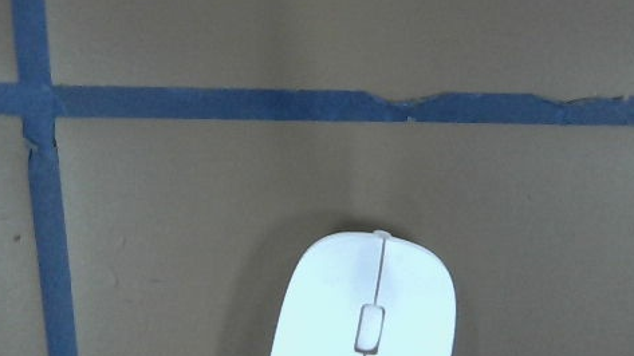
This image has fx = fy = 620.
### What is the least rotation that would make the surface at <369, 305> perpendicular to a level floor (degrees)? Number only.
75

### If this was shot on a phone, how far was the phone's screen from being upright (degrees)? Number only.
74

